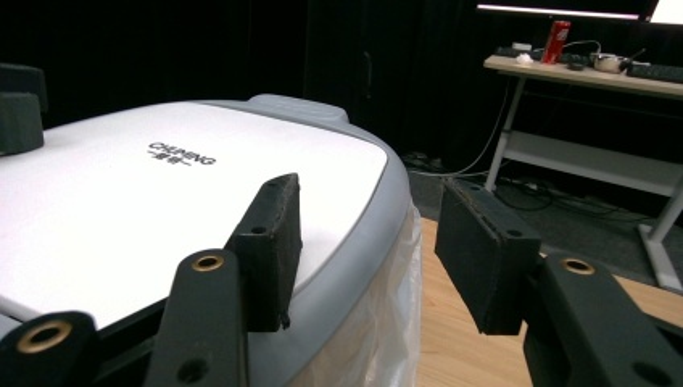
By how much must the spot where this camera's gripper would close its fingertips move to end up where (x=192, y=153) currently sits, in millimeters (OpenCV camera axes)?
(-82, -26, 59)

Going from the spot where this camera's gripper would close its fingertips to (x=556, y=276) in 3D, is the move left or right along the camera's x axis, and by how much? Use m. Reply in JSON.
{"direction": "right", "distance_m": 0.031}

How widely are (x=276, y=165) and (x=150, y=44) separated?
4.212ft

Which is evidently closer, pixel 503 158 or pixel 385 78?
pixel 385 78

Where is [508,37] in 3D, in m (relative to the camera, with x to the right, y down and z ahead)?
(0.822, -0.764, 1.709)

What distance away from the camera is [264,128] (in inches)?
8.06

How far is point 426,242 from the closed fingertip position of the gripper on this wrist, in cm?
42.3

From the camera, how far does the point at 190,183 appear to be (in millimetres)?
144

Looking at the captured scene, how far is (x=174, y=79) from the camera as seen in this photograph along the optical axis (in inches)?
51.25

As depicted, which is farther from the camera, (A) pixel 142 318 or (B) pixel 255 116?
(B) pixel 255 116

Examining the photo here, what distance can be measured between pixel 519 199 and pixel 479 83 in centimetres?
66.0

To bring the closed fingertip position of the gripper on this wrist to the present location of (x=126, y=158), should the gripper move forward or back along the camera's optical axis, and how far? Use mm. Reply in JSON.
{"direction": "forward", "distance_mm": 49}

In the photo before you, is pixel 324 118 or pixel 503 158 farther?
pixel 503 158

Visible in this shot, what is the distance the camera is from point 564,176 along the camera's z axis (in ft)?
6.199

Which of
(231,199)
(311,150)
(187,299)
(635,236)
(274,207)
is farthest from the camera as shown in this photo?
(635,236)

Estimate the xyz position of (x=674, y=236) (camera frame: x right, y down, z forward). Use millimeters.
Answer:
(1572, 202, 1641)

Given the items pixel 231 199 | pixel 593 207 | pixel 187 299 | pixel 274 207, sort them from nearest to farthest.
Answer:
pixel 187 299, pixel 274 207, pixel 231 199, pixel 593 207

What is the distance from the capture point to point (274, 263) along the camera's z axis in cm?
7.1

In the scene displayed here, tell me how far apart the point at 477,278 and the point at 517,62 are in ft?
4.688

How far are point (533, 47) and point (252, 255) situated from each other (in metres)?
1.928

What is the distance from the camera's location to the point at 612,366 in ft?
0.151

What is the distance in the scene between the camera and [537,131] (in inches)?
67.57

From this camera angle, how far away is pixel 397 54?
1787 millimetres

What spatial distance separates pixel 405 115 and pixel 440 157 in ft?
1.115

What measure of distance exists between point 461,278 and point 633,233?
2.084m

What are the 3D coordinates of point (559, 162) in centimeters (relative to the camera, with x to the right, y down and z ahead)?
(104.1, -14.9, 165.5)

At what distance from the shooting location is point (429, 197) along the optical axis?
1.848 meters
